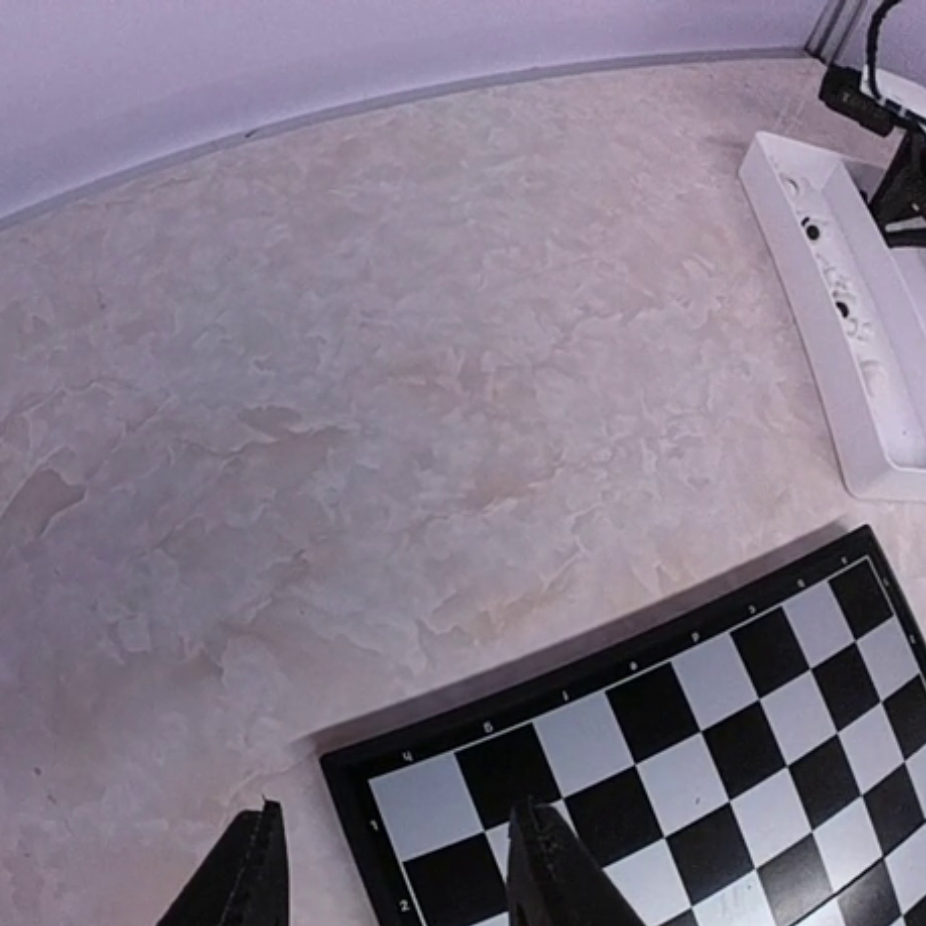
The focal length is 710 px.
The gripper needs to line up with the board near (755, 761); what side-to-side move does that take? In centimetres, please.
14.8 cm right
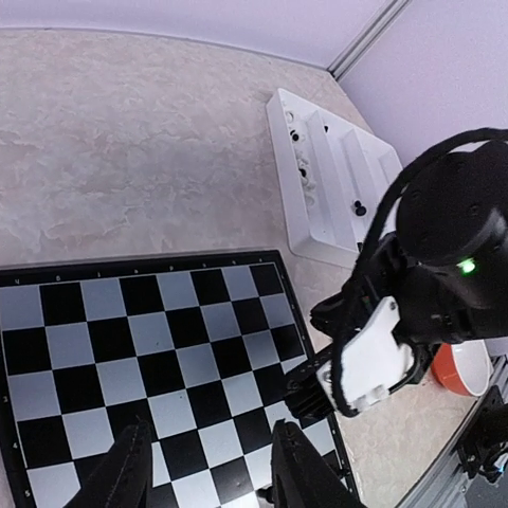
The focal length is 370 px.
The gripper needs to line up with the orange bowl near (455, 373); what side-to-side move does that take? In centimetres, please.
31.0 cm right
